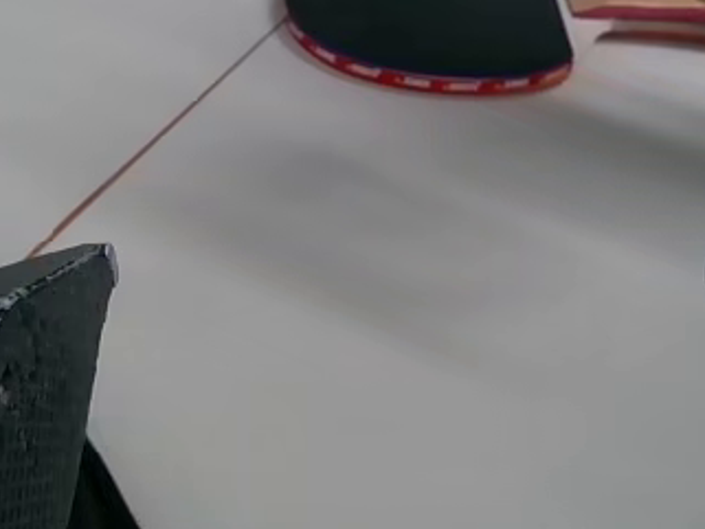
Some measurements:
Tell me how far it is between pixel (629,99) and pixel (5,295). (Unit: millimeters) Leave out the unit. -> 392
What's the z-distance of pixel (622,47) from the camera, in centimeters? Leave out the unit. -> 45.4
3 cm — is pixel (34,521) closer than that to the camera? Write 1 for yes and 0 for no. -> 0
